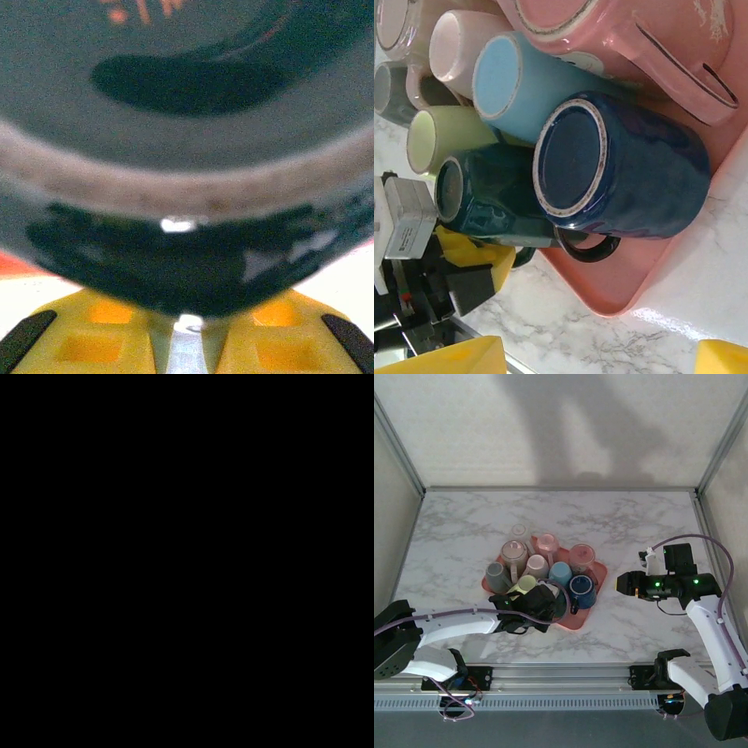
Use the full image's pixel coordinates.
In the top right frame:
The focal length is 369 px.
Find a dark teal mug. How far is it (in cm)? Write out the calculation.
Position in the image: (486, 206)
Edges: (477, 149), (503, 244)
Apparent size = sqrt((503 - 477)**2 + (244 - 149)**2) = 98 px
True size ~ 6.8 cm
Depth = focal length * true size / apparent size = 369 * 6.8 / 98 = 25.6 cm
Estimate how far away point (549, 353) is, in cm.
36.3
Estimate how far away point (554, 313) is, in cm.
35.8
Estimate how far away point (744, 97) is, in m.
0.238
